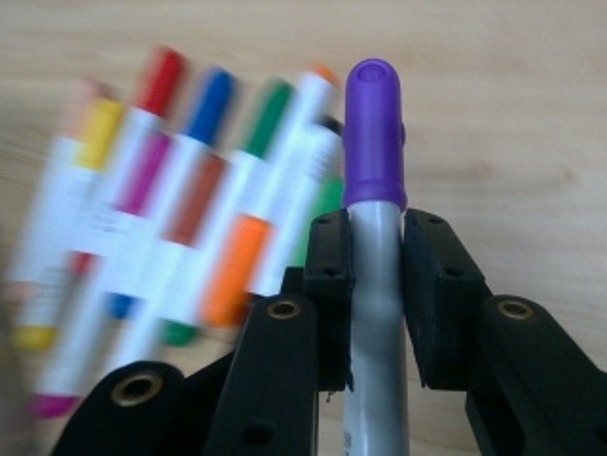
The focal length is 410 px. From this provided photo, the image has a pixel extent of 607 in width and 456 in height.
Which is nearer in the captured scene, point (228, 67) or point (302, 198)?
point (302, 198)

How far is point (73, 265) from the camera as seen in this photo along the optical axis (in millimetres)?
201

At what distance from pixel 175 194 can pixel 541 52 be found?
0.617ft

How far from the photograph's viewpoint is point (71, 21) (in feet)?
1.01

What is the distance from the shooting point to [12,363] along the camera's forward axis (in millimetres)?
202

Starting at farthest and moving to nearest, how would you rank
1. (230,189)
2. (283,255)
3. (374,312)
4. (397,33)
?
(397,33)
(230,189)
(283,255)
(374,312)

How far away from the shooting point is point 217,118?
21.8 cm

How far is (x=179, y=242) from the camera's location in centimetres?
18.6

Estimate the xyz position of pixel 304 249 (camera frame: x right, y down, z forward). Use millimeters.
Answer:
(1, 9, 173)

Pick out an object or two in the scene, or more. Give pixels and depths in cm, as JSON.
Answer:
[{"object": "purple-capped marker", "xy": [374, 124], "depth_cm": 11.4}]

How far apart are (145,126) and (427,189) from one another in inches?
5.94

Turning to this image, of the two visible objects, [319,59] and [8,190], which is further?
[8,190]

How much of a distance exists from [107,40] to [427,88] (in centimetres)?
22.1

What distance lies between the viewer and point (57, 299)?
198 millimetres

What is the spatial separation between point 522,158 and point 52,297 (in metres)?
0.22

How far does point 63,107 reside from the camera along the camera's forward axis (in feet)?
0.89

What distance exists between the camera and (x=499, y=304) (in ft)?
0.23

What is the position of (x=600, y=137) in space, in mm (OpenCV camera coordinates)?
(126, -38, 165)
